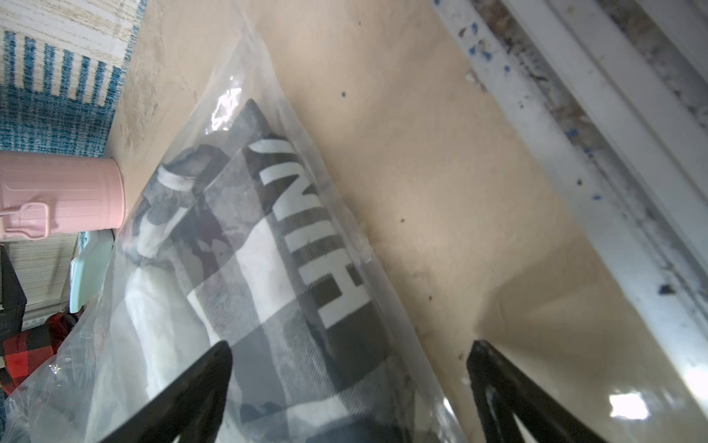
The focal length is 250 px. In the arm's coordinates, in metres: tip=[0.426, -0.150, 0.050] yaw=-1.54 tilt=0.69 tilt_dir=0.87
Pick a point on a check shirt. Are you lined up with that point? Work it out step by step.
Check shirt: at (268, 268)
Going straight down, the gripper lands at: (351, 361)
Error right in the picture ~ -0.041 m
Error up in the picture ~ 0.029 m
Picture right, in the arm's axes = (cos(yaw), sin(yaw)) = (cos(-1.54), sin(-1.54)) = (0.031, -1.000)
Picture up, in the arm's axes = (-sin(yaw), cos(yaw)) = (1.000, 0.031)
Move = error right * picture right + error up * picture up = -0.041 * (0.031, -1.000) + 0.029 * (1.000, 0.031) = (0.028, 0.042) m
Target = tip + move = (0.426, -0.150) + (0.028, 0.042) = (0.454, -0.108) m
Distance to move = sqrt(0.028**2 + 0.042**2) = 0.050 m
Lined up (within 0.02 m)? 0.050 >= 0.02, so no
